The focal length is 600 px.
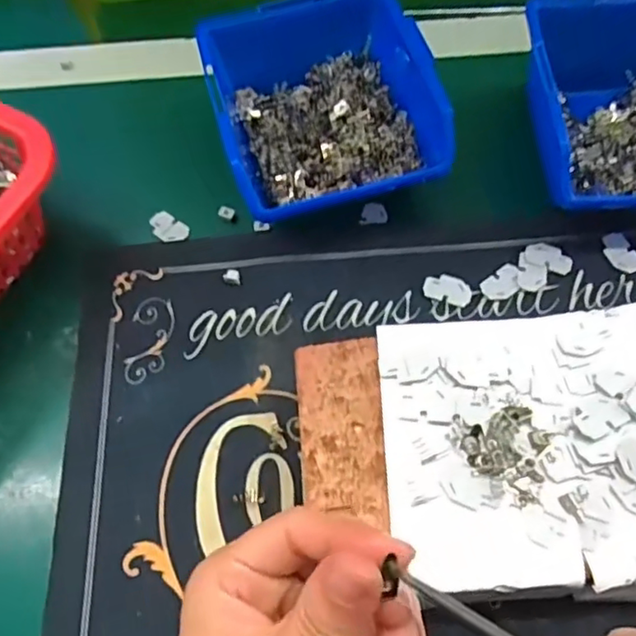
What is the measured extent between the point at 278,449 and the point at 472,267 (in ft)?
0.486

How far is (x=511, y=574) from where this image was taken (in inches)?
9.10

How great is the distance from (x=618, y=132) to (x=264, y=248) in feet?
0.750

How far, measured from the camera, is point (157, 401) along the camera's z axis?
1.051 feet

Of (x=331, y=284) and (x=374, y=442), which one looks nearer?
(x=374, y=442)

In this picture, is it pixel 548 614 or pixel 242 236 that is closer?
pixel 548 614

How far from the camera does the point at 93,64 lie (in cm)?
45.5

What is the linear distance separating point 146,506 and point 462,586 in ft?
0.509

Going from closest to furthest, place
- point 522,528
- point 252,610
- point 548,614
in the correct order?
1. point 252,610
2. point 522,528
3. point 548,614

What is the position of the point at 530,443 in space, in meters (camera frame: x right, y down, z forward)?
(0.089, 0.053, 0.248)

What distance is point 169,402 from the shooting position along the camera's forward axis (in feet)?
1.047

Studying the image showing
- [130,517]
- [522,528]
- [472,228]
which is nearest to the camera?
[522,528]

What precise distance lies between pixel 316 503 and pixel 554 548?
9.5 centimetres

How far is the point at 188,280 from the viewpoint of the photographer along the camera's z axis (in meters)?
0.352

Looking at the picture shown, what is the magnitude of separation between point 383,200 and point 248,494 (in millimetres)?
190

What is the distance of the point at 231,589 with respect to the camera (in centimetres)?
19.3

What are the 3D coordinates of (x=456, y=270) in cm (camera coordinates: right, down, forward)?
(7.8, -2.7, 34.0)

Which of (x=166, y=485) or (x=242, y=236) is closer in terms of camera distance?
(x=166, y=485)

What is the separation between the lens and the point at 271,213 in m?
0.326

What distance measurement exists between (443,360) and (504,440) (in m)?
0.043

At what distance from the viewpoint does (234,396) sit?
1.042ft

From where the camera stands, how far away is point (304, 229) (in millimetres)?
364

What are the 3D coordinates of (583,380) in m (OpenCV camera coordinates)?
(0.116, 0.027, 0.260)
